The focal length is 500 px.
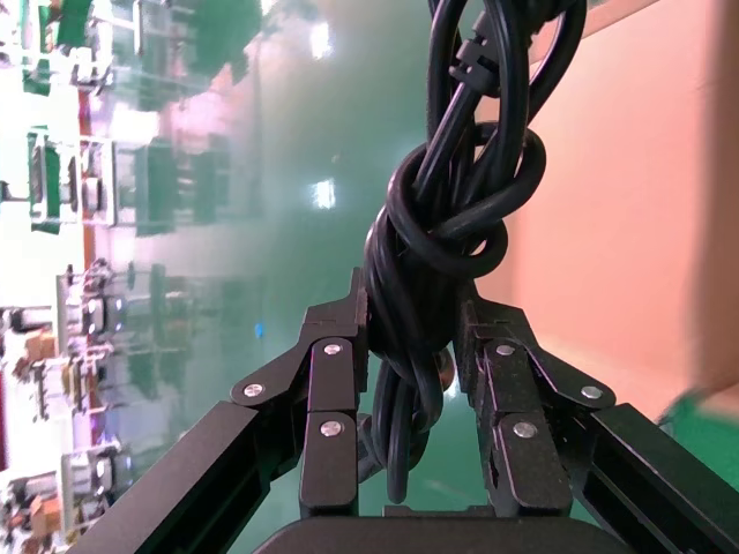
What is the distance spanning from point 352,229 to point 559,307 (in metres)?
0.317

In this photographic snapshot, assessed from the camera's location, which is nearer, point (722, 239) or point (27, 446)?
point (722, 239)

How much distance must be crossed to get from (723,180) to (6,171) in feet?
13.339

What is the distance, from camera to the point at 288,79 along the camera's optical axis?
771 mm

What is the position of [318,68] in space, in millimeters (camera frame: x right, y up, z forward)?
(-70, 288, 696)

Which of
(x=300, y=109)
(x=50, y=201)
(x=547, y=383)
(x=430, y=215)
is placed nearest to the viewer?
(x=547, y=383)

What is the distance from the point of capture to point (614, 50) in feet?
1.062

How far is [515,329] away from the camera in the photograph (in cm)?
13.3

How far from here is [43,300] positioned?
347.5 cm

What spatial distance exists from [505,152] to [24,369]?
4194mm

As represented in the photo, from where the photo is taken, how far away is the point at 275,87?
80.8cm

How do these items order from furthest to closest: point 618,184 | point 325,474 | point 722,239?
1. point 618,184
2. point 722,239
3. point 325,474

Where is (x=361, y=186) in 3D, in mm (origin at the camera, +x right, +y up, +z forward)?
(-9, 111, 619)

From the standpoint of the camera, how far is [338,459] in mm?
90

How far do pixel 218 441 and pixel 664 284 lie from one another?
0.972ft

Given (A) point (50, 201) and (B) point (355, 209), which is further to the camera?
(A) point (50, 201)

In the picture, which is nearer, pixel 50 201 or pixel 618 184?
pixel 618 184

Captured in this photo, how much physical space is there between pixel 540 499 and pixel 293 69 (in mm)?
771

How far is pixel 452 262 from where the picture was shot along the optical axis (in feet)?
0.442

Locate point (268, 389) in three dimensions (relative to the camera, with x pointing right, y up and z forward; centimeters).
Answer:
(-2.2, -2.5, 11.1)

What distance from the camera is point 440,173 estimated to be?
132 mm

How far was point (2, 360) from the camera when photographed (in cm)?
349.4

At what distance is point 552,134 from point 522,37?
29.7cm
